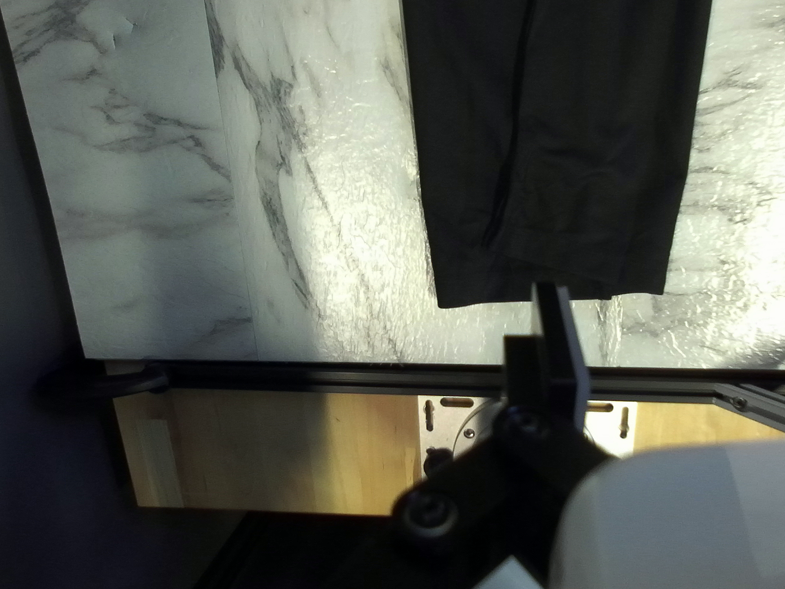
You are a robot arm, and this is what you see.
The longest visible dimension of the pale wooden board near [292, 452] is 11 inches.
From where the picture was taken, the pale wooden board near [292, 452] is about 23 inches away.
